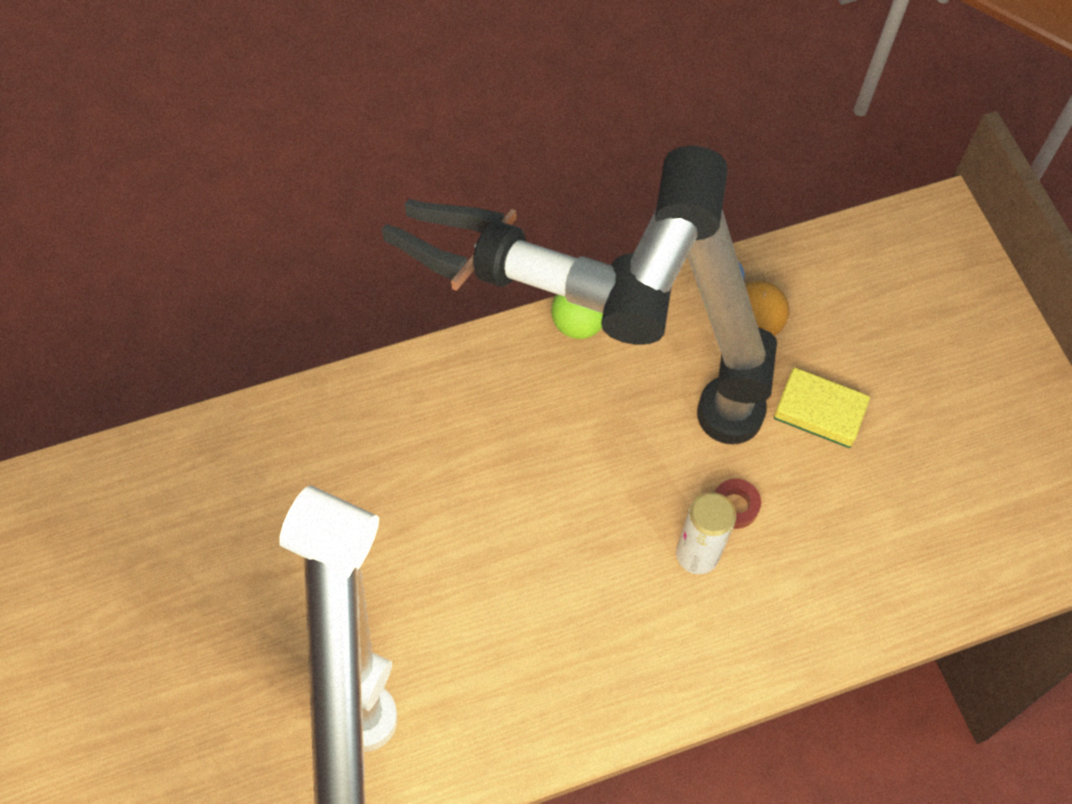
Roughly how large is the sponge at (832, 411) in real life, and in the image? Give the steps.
Actual size: about 10.1 cm
Opposite edges: (783, 393), (860, 422)
Size in the image = sqrt((860 - 783)^2 + (422 - 393)^2) = 82 px
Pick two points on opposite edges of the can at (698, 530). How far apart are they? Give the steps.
Actual size: about 5.0 cm
Opposite edges: (684, 525), (726, 541)
Size in the image = sqrt((726 - 684)^2 + (541 - 525)^2) = 45 px
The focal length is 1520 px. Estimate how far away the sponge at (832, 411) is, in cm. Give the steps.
Distance = focal length * actual size / size in the image = 1520 * 10.1 / 82 = 187.2 cm
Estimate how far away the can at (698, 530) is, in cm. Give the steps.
Distance = focal length * actual size / size in the image = 1520 * 5.0 / 45 = 168.9 cm
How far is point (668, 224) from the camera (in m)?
1.49
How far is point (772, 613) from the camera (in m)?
1.80
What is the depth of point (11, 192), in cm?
304.7
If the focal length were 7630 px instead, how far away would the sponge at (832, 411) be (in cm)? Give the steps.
Distance = focal length * actual size / size in the image = 7630 * 10.1 / 82 = 939.8 cm
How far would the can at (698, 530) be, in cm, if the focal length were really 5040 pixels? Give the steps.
Distance = focal length * actual size / size in the image = 5040 * 5.0 / 45 = 560.0 cm
